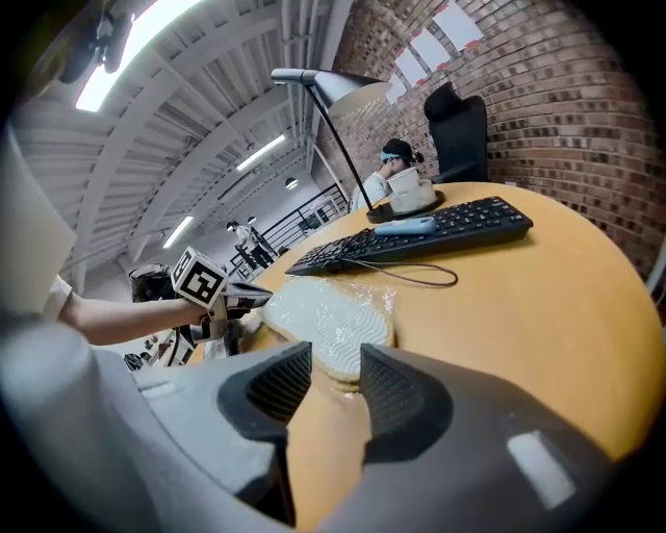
<question>Please compare the surface at (295, 257) and the surface at (406, 310) and say which is nearer to the camera. Answer in a sentence.</question>
<answer>The surface at (406, 310) is nearer the lens.</answer>
<question>At what distance from the camera does the surface at (460, 250) appear? No need to be exact. Tell me briefly.</question>
<answer>Roughly 16 centimetres from the viewpoint.</answer>
<question>Is the surface at (253, 201) out past 1000 centimetres from the camera?</question>
<answer>nope</answer>
<question>Based on this photo, what's the distance between the surface at (376, 377) and the surface at (333, 375)? No need to be exact. Answer in a sentence.</question>
<answer>I get 5 centimetres.</answer>
<question>Estimate the camera's range to the surface at (333, 375). No need to be exact. Tell me briefly.</question>
<answer>Depth: 12 centimetres.</answer>
<question>What's nearer the camera in this picture, the surface at (376, 377) or the surface at (351, 279)? Answer in a sentence.</question>
<answer>The surface at (376, 377) is in front.</answer>
<question>In three-dimensional space, how far apart are the surface at (295, 257) and the surface at (406, 310)? No need to be exact. Tell me briefly.</question>
<answer>Just about 50 centimetres.</answer>
